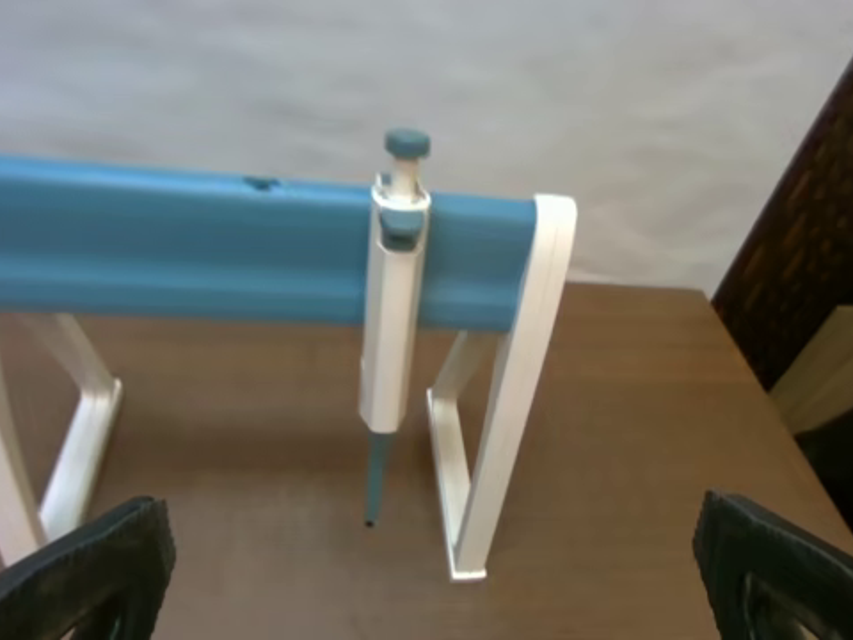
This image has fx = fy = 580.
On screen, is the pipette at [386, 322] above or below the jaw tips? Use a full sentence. The pipette at [386, 322] appears above the jaw tips in the shot.
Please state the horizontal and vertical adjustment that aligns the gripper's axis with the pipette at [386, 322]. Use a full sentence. To center the pipette at [386, 322] on the tool axis, the gripper moves 1.0 in left and 2.2 in down.
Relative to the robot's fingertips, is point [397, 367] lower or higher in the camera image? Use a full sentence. Point [397, 367] is higher in the camera image.
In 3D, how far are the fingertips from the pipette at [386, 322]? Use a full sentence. The straight-line distance between the gripper tips and the pipette at [386, 322] is 7.1 in.
